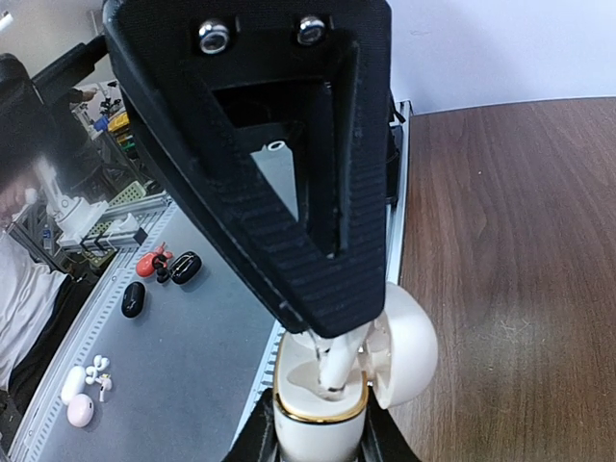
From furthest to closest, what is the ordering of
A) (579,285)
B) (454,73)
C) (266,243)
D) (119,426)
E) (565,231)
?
(454,73), (119,426), (565,231), (579,285), (266,243)

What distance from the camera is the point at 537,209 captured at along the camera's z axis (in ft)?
1.035

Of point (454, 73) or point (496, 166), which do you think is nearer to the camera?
point (496, 166)

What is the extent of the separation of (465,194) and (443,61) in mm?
312

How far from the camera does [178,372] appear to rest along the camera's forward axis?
0.338m

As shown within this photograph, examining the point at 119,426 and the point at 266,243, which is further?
the point at 119,426

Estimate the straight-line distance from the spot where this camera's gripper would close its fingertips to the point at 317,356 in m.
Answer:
0.027

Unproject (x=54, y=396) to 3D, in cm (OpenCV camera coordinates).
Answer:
(-42.7, 27.6, 37.2)

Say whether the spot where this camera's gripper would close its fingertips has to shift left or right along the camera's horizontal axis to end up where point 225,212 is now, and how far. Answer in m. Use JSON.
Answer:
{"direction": "left", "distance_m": 0.016}

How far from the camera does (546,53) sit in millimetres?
437

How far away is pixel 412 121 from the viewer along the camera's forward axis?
0.553 metres

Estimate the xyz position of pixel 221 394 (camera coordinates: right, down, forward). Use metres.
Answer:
(-0.094, 0.171, 0.300)

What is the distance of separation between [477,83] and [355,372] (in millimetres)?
631

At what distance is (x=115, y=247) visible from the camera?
0.637 m

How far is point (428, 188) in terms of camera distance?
0.411 meters

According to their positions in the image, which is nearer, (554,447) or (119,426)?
(554,447)

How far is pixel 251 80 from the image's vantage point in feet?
0.212

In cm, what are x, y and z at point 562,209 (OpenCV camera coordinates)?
(28.8, -2.2, 30.0)

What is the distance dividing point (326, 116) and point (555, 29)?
0.625 m

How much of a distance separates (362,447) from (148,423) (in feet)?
1.126

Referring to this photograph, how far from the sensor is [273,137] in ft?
0.329

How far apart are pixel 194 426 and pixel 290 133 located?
31.7cm

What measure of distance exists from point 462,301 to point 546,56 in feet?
1.687

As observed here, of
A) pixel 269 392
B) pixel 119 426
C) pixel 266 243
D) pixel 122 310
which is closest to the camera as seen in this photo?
pixel 266 243

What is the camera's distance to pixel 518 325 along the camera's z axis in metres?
0.240

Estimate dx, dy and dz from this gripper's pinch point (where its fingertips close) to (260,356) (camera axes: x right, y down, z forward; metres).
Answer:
(-0.056, 0.078, 0.228)

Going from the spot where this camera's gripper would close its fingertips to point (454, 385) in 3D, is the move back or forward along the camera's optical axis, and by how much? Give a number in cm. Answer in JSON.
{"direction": "forward", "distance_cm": 13.7}
